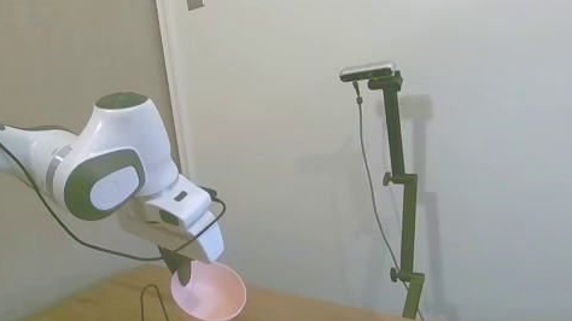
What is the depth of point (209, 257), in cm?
68.8
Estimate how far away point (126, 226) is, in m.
0.793
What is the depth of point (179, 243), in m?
0.717
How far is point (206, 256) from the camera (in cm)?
68.6
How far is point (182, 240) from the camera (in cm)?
70.6
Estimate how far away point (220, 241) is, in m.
0.699
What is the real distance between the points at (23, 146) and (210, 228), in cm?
27.6
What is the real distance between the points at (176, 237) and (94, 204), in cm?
16.4
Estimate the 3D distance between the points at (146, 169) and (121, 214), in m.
0.169
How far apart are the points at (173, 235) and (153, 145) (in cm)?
15.5
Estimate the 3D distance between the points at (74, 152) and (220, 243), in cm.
24.6
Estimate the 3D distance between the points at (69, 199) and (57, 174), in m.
0.036
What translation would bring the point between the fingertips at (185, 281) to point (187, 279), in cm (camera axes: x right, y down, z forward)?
0.5, -0.6, -1.2
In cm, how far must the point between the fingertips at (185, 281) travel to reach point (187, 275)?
2.2
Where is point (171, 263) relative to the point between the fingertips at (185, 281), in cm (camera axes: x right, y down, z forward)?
-2.0, -3.5, -3.4
